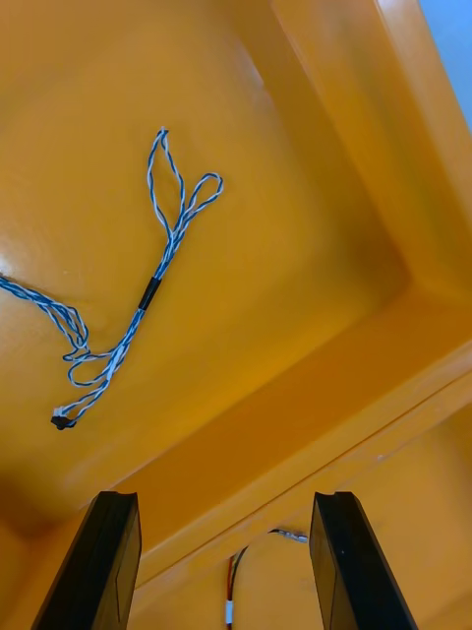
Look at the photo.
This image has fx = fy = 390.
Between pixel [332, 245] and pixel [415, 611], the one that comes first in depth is pixel [332, 245].
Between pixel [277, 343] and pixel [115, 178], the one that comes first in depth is pixel [115, 178].
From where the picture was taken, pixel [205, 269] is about 22.1 cm away.
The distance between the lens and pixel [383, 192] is 21.1 cm.
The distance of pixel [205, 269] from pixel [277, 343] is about 6.4 cm.
